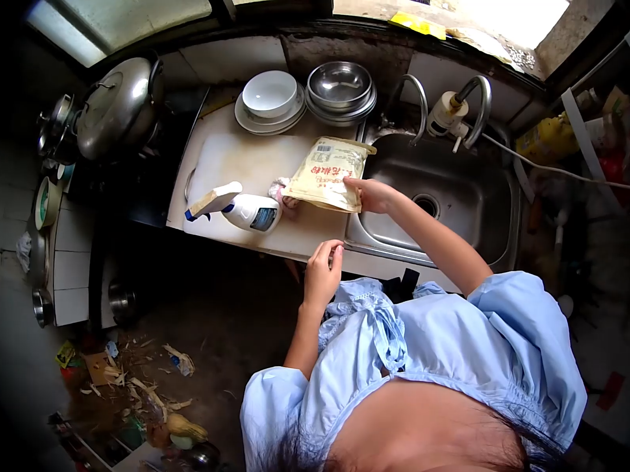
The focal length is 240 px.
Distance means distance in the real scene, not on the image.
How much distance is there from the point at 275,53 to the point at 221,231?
1.594 feet

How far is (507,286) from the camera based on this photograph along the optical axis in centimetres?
19.7

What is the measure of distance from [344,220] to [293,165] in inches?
7.25

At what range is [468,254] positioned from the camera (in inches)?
12.68

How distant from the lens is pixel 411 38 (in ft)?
1.191

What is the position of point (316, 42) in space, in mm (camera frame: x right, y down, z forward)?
(-3, -463, 445)

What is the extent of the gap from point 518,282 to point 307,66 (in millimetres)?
666

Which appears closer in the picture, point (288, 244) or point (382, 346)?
point (382, 346)

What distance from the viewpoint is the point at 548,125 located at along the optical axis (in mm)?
335

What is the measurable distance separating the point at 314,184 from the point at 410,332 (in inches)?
13.54

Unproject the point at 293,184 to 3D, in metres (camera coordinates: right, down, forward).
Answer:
(-0.045, -0.108, 0.501)

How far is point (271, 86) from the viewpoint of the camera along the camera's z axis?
54.3cm

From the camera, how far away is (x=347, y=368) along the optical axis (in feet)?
0.727

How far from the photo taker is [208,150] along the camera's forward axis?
62.4cm

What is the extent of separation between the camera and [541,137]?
37.3 cm

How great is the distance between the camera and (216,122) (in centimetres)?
64.0

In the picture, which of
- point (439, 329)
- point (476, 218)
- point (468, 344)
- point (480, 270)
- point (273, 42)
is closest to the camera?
point (468, 344)

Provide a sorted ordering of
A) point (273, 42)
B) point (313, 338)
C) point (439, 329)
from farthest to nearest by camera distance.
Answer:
point (273, 42) > point (313, 338) > point (439, 329)

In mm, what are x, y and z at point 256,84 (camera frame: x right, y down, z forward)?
(-155, -388, 523)

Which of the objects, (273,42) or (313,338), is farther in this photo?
(273,42)

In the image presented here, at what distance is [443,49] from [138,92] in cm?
67.5

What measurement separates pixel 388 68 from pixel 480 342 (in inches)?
23.96

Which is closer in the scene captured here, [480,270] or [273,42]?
[480,270]
